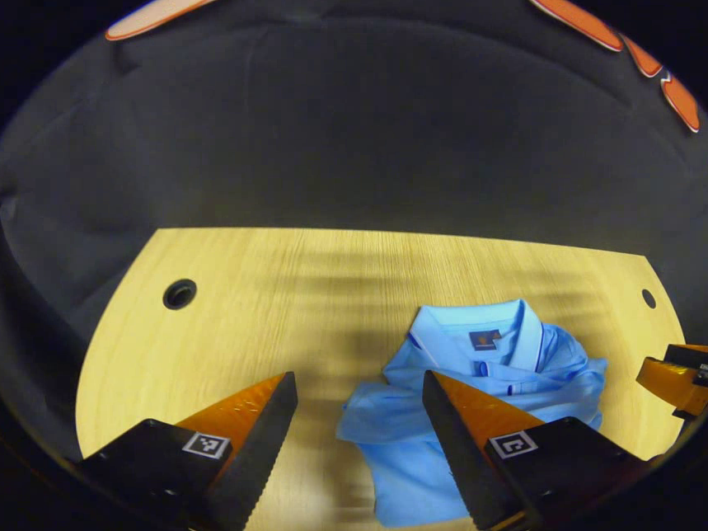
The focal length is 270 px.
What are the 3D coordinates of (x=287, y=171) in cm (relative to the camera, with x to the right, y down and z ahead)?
(-8.5, -13.5, 30.8)

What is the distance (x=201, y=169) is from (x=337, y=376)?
34.8 centimetres

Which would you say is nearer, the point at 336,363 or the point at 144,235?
the point at 336,363

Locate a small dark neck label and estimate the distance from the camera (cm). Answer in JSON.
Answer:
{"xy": [485, 338], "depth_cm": 29.7}

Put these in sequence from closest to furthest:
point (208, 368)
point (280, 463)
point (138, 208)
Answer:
point (280, 463) → point (208, 368) → point (138, 208)

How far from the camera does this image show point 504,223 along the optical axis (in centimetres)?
35.5

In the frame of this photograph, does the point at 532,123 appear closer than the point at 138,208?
Yes

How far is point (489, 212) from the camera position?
34.0 centimetres

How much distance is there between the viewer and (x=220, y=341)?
296 mm

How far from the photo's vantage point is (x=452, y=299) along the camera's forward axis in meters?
0.34

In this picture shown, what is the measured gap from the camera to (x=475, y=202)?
328mm

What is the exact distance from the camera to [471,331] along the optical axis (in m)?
0.31

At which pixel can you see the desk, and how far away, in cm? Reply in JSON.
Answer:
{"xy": [261, 297], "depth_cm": 34.5}

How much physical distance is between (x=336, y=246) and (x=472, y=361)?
10.47 inches

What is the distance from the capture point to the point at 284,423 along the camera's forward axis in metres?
0.11

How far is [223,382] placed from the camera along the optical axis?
257 millimetres

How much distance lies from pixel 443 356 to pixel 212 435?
267mm

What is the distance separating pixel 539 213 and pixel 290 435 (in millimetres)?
476

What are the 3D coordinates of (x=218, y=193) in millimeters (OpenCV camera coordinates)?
(-197, -119, 333)

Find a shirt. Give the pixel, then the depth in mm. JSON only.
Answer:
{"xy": [485, 380], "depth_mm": 244}
